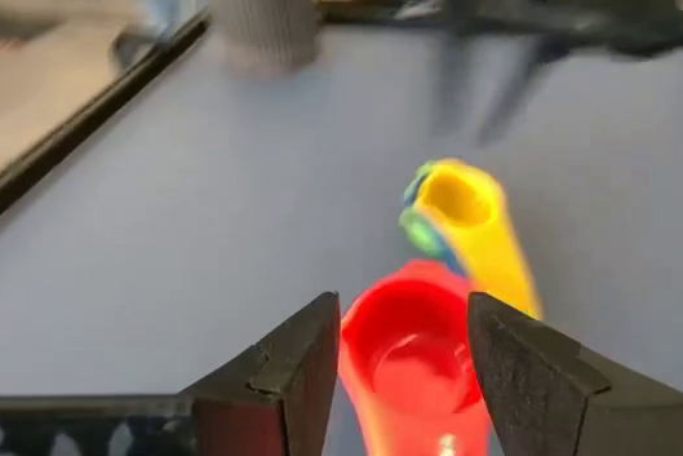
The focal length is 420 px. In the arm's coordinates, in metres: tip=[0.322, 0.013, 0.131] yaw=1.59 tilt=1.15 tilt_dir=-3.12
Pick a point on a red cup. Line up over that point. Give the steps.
Red cup: pixel (407, 370)
Where the gripper would land: (395, 434)
Gap right in the picture ~ 0.010 m
Gap up in the picture ~ 0.045 m
Picture right, in the arm's axes = (cos(yaw), sin(yaw)) = (cos(1.59), sin(1.59)) = (-0.019, 1.000)
Picture up, in the arm's axes = (-sin(yaw), cos(yaw)) = (-1.000, -0.019)
Move = gap right * picture right + gap up * picture up = 0.010 * (-0.019, 1.000) + 0.045 * (-1.000, -0.019) = (-0.045, 0.009) m
New position = tip + move = (0.322, 0.013) + (-0.045, 0.009) = (0.277, 0.022) m
Distance to move = sqrt((-0.045)**2 + 0.009**2) = 0.046 m
Lined up already (within 0.02 m)? 0.046 >= 0.02, so no
